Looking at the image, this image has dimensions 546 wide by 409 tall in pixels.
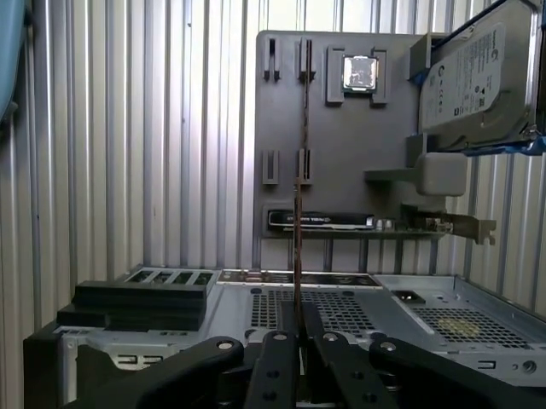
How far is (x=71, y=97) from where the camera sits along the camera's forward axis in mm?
344

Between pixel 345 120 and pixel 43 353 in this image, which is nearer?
pixel 43 353

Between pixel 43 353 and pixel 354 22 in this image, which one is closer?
pixel 43 353

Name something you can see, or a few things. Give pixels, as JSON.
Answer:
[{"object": "ram", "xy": [300, 196]}]

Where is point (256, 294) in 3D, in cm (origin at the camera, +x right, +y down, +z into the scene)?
(-1.5, 7.4, 28.9)

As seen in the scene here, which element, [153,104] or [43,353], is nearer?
[43,353]

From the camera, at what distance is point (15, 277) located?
0.358m

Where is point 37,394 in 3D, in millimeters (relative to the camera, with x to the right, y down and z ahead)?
(-141, 111, 199)

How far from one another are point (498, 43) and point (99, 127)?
35.9cm

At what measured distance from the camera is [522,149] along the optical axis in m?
0.217

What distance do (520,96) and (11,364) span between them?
0.532m

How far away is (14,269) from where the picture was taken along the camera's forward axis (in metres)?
0.357

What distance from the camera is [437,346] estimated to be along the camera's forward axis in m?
0.207

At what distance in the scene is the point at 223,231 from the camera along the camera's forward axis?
1.182 feet

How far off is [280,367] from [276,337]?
0.022 meters

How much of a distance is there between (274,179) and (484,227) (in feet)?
0.598

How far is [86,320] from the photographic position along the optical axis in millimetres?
211

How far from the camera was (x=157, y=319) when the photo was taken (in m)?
0.214
